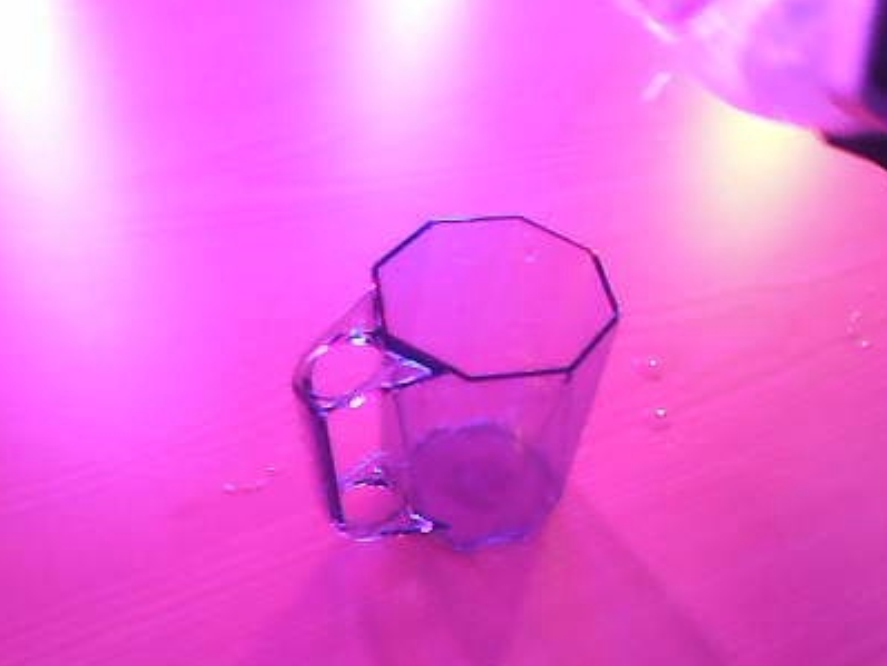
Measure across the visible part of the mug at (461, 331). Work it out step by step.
Actual size ≈ 12.4 cm
Endpoints: (394, 534), (499, 217)
Size in the image = √((499 − 394)² + (534 − 217)²) = 334 px
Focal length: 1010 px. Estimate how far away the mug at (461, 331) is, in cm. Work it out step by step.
Depth = focal length × actual size ÷ size in the image = 1010 × 12.4 ÷ 334 = 37.5 cm
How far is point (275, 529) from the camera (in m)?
0.373
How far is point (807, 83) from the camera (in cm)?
31.0
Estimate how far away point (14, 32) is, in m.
0.593
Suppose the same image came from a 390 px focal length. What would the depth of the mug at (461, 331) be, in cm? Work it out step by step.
Depth = focal length × actual size ÷ size in the image = 390 × 12.4 ÷ 334 = 14.5 cm
